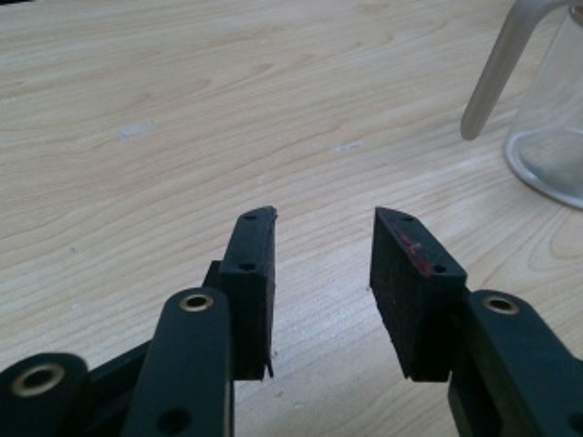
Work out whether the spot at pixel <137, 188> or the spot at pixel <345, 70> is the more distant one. the spot at pixel <345, 70>
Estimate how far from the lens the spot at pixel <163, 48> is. 31 centimeters
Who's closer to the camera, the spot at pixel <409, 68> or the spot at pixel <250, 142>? the spot at pixel <250, 142>
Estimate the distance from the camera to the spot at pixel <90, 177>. 21 centimeters
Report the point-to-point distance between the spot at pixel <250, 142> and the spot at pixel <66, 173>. 10 centimeters
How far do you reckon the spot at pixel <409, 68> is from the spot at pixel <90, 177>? 23 centimeters
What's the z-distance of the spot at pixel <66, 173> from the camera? 21 centimeters
